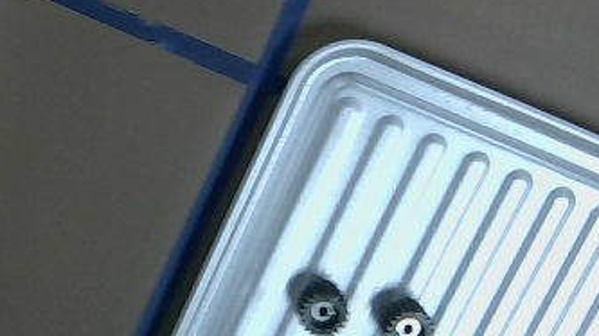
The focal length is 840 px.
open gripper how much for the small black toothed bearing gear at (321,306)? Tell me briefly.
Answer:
About 2.1 cm, judging by the image.
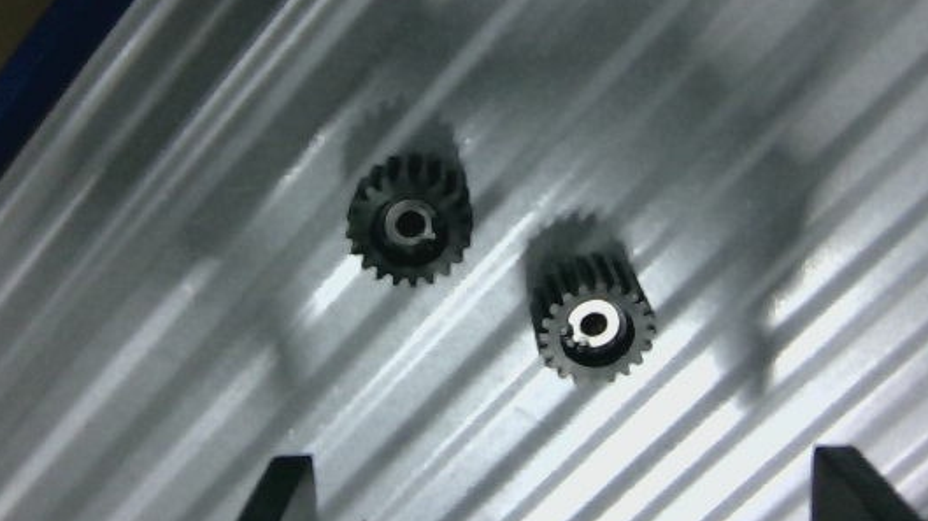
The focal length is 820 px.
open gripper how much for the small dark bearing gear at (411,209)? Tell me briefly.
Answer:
About 2.0 cm, judging by the image.
